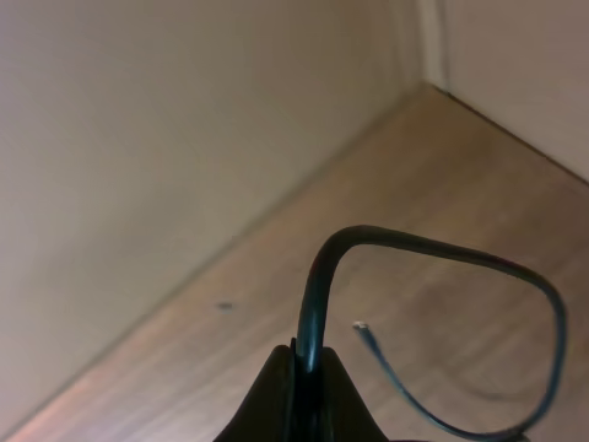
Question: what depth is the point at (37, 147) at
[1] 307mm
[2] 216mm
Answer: 1

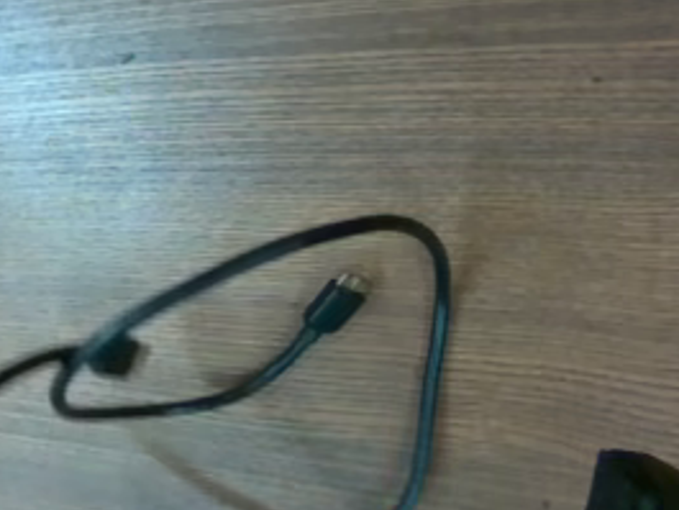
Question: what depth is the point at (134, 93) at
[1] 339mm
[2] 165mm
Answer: 1

